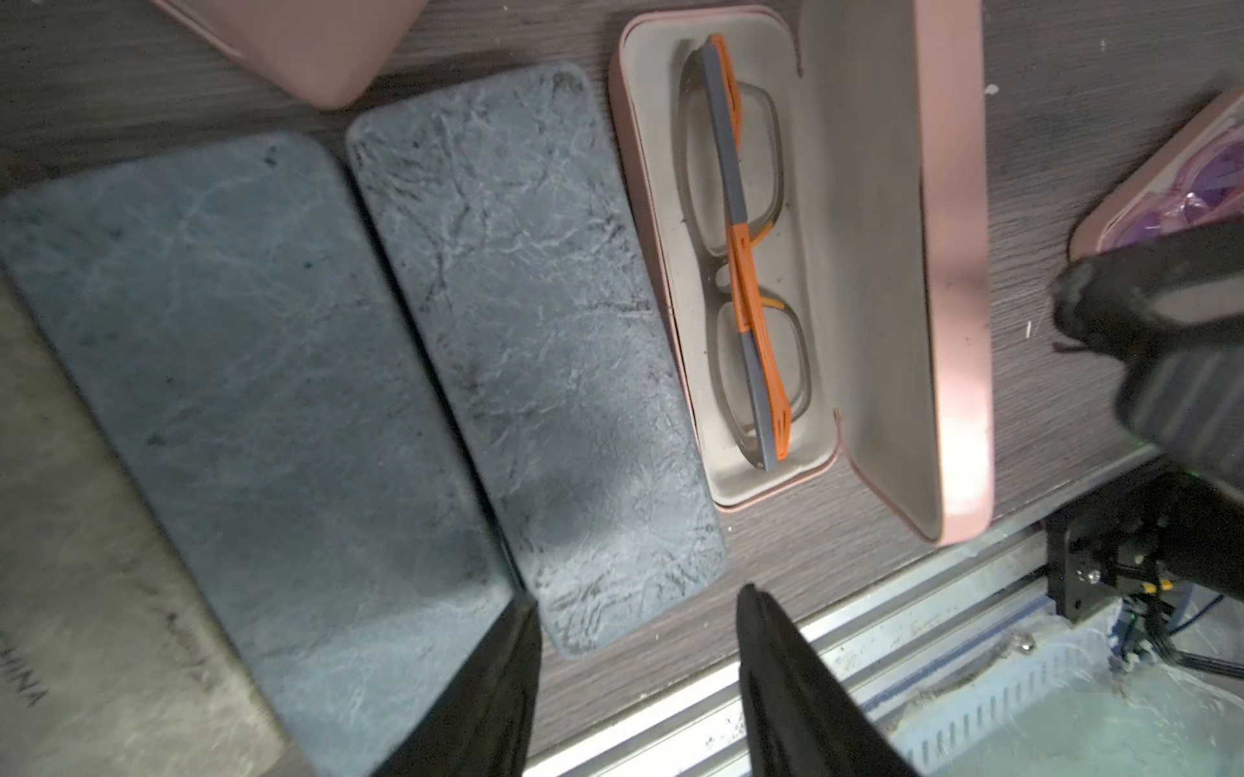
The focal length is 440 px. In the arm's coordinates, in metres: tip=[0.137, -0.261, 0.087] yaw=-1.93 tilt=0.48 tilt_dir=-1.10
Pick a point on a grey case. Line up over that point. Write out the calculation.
Grey case: pixel (486, 163)
Where the gripper would land: (590, 540)
Error right in the picture ≈ -0.026 m
Error up in the picture ≈ 0.098 m
Picture right, in the arm's axes = (cos(yaw), sin(yaw)) = (cos(-1.93), sin(-1.93)) = (-0.352, -0.936)
Picture up, in the arm's axes = (-sin(yaw), cos(yaw)) = (0.936, -0.352)
Move = error right × picture right + error up × picture up = -0.026 × (-0.352, -0.936) + 0.098 × (0.936, -0.352) = (0.101, -0.010) m
Goal = tip + move = (0.137, -0.261) + (0.101, -0.010) = (0.238, -0.271) m
Length of the move = √(0.101² + (-0.010)²) = 0.101 m
Already lined up (within 0.02 m)? 0.101 ≥ 0.02, so no
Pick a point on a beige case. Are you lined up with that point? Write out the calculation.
Beige case: pixel (887, 247)
Where the gripper would land: (590, 540)
Error right in the picture ≈ 0.075 m
Error up in the picture ≈ 0.078 m
Picture right, in the arm's axes = (cos(yaw), sin(yaw)) = (cos(-1.93), sin(-1.93)) = (-0.352, -0.936)
Picture up, in the arm's axes = (-sin(yaw), cos(yaw)) = (0.936, -0.352)
Move = error right × picture right + error up × picture up = 0.075 × (-0.352, -0.936) + 0.078 × (0.936, -0.352) = (0.047, -0.098) m
Goal = tip + move = (0.137, -0.261) + (0.047, -0.098) = (0.184, -0.359) m
Length of the move = √(0.047² + (-0.098)²) = 0.109 m
Lined up (within 0.02 m)? 0.109 ≥ 0.02, so no
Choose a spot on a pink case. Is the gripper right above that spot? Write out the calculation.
Pink case: pixel (317, 46)
Where the gripper would land: (590, 540)
Error right in the picture ≈ -0.058 m
Error up in the picture ≈ 0.113 m
Picture right, in the arm's axes = (cos(yaw), sin(yaw)) = (cos(-1.93), sin(-1.93)) = (-0.352, -0.936)
Picture up, in the arm's axes = (-sin(yaw), cos(yaw)) = (0.936, -0.352)
Move = error right × picture right + error up × picture up = -0.058 × (-0.352, -0.936) + 0.113 × (0.936, -0.352) = (0.126, 0.015) m
Goal = tip + move = (0.137, -0.261) + (0.126, 0.015) = (0.263, -0.246) m
Length of the move = √(0.126² + 0.015²) = 0.127 m
Lined up (within 0.02 m)? 0.127 ≥ 0.02, so no
